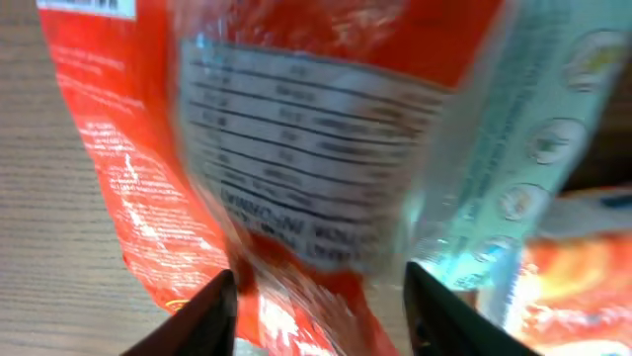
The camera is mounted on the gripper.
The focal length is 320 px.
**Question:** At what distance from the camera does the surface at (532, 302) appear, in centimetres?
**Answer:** 11.0 cm

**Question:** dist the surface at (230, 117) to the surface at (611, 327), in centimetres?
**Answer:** 14.9 cm

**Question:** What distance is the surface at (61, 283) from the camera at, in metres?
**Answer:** 0.150 m

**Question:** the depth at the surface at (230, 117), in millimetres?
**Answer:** 64 mm

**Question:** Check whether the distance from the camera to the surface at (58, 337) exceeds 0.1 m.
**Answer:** yes

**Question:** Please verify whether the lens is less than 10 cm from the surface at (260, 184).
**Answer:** yes

